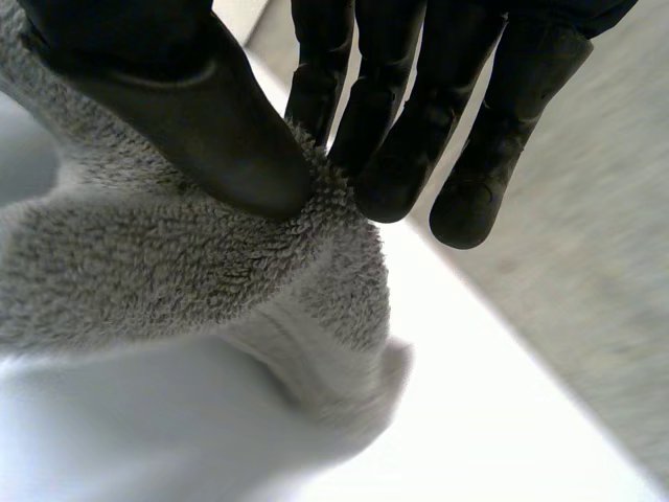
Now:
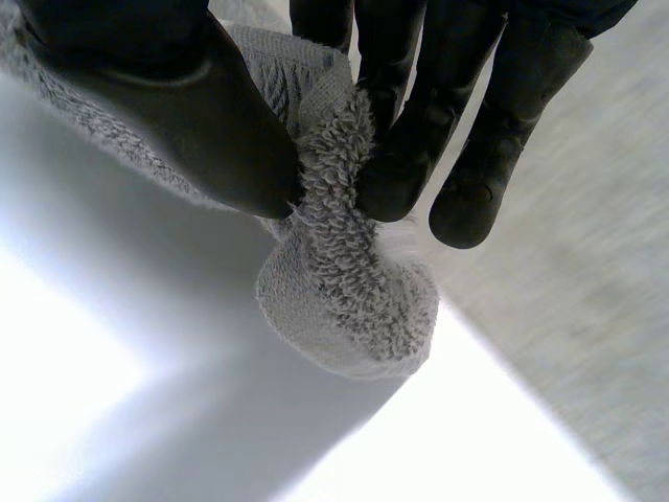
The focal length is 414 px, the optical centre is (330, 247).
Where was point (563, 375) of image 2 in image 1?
[608, 387]
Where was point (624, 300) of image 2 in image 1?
[664, 324]
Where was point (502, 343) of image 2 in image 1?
[553, 357]
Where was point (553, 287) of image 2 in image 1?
[600, 310]
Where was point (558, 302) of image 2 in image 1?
[605, 324]
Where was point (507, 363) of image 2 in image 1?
[557, 374]
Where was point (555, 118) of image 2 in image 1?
[605, 171]
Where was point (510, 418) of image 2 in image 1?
[563, 418]
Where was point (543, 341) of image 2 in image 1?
[590, 356]
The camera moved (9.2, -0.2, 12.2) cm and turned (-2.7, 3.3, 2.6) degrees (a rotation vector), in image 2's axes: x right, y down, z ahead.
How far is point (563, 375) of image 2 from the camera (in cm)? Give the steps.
Same point in image 1: (608, 387)
Lens distortion: small
With the camera's turn undone = (608, 387) rotated by (2.7, -3.3, -2.6) degrees = (576, 350)
Disparity in y = 350 - 375 = -25 px
Pixels from centre = 350 - 247 = 103 px
Depth = (focal length · move down - pixels from centre · move ahead) / disparity = (414 · (-0.2) - 103 · 12.2) / (-25) = (-82.8 - 1256.6) / (-25) = -1339.4 / (-25) = 53.6 cm
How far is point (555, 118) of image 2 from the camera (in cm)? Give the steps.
Same point in image 1: (605, 171)
Lens distortion: small
With the camera's turn undone = (605, 171) rotated by (2.7, -3.3, -2.6) degrees = (570, 142)
Disparity in y = 142 - 118 = 24 px
Pixels from centre = 142 - 247 = -105 px
Depth = (focal length · move down - pixels from centre · move ahead) / disparity = (414 · (-0.2) - (-105) · 12.2) / 24 = (-82.8 - (-1281)) / 24 = 1198.2 / 24 = 49.9 cm
